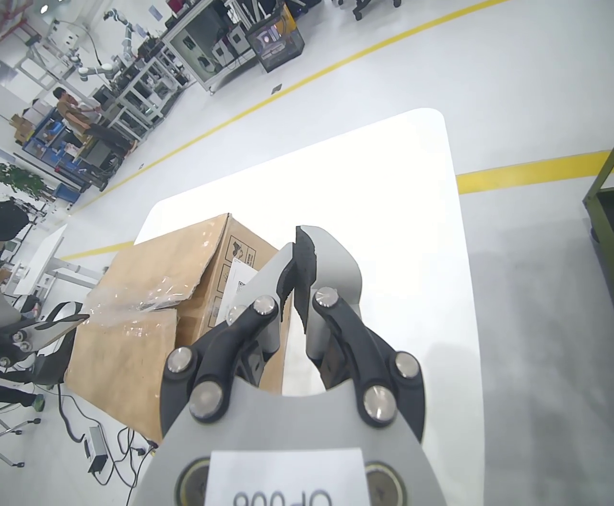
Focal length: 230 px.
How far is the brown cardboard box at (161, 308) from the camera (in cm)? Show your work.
Real span ≈ 27.2 cm
Edge pixels: (100, 408), (218, 216)
Span in the image = √((218 - 100)² + (408 - 216)²) = 225 px
Depth = focal length · real span / span in the image = 230 · 27.2 / 225 = 27.8 cm
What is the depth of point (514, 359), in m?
0.61
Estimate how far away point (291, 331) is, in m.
0.35
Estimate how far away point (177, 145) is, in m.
3.03
